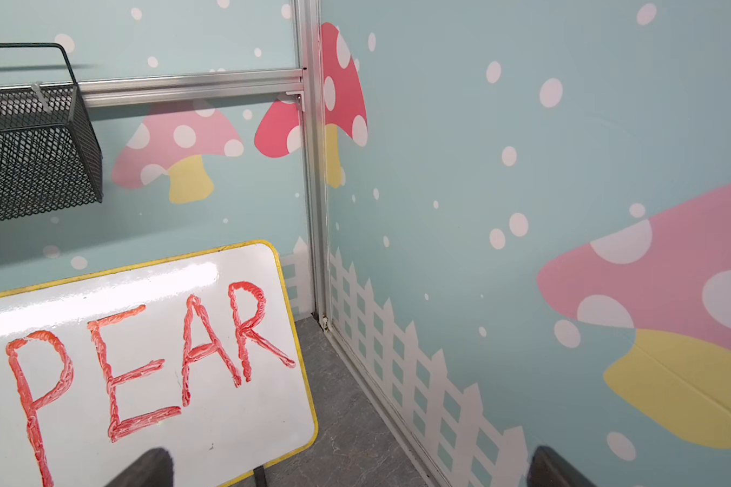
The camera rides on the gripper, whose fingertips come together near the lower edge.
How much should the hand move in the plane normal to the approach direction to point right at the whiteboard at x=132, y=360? Go 26.6 centimetres left and 19.8 centimetres down.
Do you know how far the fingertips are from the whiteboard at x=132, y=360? That's about 43.5 centimetres.
